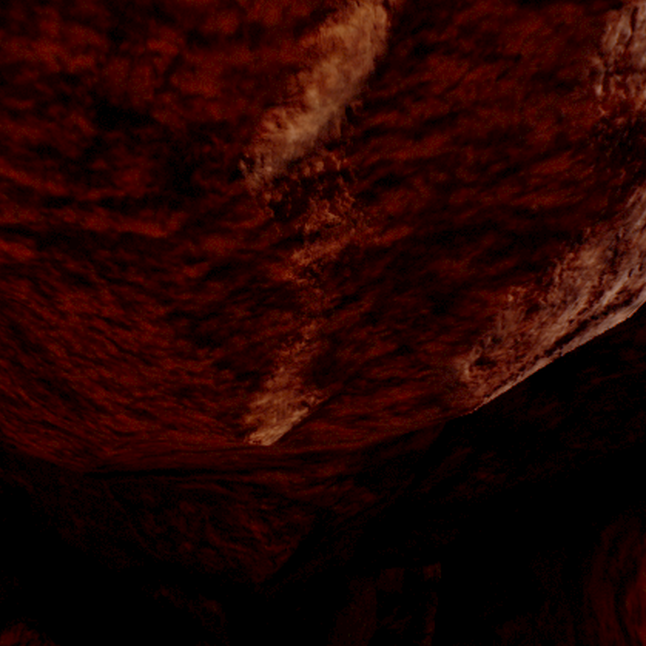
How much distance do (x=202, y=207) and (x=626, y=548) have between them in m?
7.31

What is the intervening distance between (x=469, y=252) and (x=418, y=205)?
1.65ft

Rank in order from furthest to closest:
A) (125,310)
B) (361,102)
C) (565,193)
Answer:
(565,193) → (125,310) → (361,102)

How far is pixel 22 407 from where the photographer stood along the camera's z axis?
341 cm

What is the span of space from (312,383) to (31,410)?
6.72 feet

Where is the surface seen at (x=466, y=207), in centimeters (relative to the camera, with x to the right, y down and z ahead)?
(70, -58, 250)

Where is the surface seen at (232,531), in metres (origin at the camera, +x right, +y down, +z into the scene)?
(-1.04, 2.33, 5.58)

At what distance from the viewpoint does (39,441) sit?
3.82m

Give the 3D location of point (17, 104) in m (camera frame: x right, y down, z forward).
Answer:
(-1.07, -0.77, 1.61)

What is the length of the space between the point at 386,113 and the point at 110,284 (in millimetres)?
1457

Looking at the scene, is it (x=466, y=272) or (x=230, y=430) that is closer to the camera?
(x=466, y=272)

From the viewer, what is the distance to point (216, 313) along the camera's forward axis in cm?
245

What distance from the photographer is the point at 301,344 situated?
2.77 meters

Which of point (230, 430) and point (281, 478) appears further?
point (281, 478)

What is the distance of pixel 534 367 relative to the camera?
4177 millimetres

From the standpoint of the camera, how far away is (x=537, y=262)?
2936 millimetres

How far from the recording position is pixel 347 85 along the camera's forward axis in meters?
1.78

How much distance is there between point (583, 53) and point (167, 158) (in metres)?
1.70

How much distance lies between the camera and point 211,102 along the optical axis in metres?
1.65

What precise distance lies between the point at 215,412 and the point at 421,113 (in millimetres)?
1957

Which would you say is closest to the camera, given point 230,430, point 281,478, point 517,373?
point 230,430

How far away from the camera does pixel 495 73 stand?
2003mm

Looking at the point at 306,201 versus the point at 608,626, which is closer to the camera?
the point at 306,201
